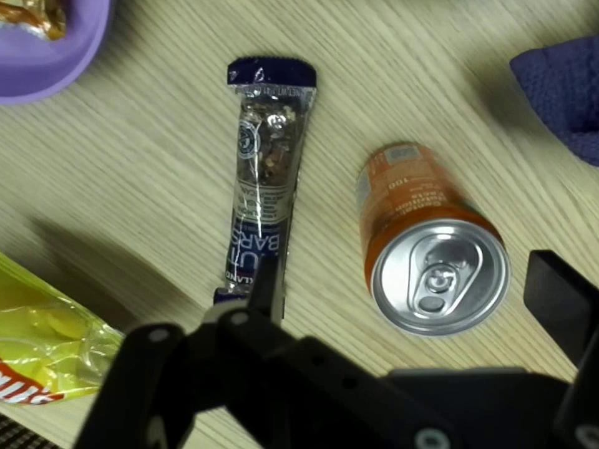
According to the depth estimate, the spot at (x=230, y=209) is 282 mm from the camera.
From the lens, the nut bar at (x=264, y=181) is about 249 mm away.
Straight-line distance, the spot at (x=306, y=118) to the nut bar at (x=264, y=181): 41 mm.
